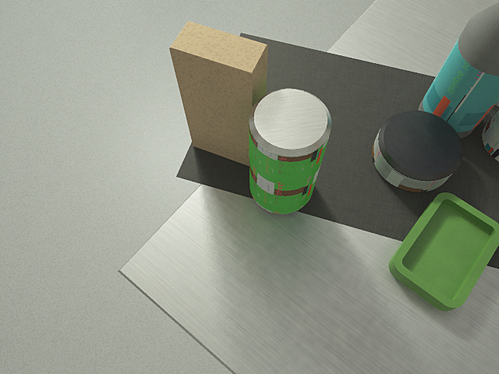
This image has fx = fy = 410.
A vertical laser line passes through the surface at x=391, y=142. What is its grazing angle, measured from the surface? 90°
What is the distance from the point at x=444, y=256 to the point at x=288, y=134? 20 centimeters
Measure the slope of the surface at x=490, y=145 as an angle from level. 90°
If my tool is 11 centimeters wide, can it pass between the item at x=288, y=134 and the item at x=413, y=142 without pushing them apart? no
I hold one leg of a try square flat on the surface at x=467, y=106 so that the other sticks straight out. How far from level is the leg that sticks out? 0°
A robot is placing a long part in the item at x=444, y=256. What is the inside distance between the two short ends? 9 centimeters
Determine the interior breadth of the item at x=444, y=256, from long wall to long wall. 5 centimeters
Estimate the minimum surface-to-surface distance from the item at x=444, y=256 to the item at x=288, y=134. 10 centimeters
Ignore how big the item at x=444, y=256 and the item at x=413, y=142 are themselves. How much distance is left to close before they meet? 1 centimeter
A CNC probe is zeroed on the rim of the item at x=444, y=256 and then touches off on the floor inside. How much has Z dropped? 1 centimeter
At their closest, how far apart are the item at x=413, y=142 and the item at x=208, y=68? 12 centimeters
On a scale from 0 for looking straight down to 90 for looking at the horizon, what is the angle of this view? 26°
